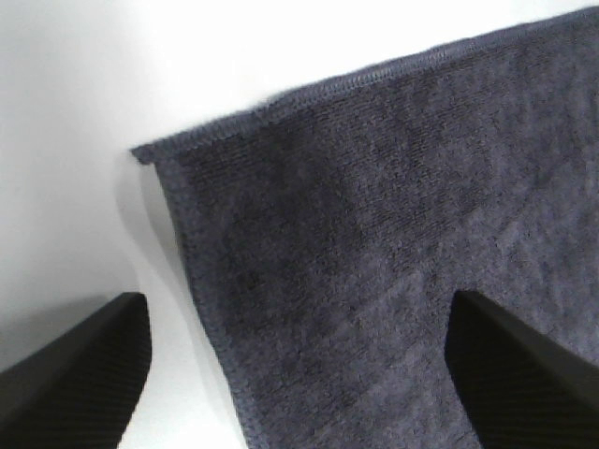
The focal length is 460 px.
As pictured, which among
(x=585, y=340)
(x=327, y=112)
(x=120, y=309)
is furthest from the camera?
(x=585, y=340)

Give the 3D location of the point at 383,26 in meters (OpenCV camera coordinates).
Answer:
(0.031, -0.065, 0.169)

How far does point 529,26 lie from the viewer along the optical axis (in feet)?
0.71

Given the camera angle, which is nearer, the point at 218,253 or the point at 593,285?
the point at 218,253

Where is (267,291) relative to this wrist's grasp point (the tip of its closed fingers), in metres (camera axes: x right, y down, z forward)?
(-0.010, -0.004, 0.026)

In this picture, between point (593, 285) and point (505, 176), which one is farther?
point (593, 285)

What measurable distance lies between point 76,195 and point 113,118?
22mm

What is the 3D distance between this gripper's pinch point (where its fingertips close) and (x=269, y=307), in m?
0.03

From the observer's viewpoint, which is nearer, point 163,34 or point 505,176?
point 163,34

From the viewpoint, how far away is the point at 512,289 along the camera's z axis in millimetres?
220

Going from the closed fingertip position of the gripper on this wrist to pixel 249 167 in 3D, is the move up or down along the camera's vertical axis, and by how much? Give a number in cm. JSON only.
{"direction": "up", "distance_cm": 4.3}

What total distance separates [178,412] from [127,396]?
0.103 ft

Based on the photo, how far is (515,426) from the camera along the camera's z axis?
0.295ft

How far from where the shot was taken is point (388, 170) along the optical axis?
0.17 metres

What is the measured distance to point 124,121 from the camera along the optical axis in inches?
4.79

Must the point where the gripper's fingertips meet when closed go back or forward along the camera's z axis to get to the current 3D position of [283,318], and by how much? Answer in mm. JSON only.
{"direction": "forward", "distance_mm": 30}

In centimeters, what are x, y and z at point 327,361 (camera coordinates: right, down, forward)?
(1.0, 5.5, 16.1)

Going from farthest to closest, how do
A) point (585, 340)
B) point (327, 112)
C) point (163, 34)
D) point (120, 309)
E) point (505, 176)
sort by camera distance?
point (585, 340)
point (505, 176)
point (327, 112)
point (163, 34)
point (120, 309)

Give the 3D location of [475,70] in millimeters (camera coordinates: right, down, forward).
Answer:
(76, -57, 198)

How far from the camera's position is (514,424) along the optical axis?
0.09 m

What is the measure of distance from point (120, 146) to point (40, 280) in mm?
38

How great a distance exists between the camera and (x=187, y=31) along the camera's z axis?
0.425 feet

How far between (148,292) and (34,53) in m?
0.07

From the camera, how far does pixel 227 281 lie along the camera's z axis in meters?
0.14

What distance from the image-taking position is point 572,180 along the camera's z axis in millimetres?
245

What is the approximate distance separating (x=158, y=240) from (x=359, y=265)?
74 mm

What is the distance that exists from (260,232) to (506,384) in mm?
79
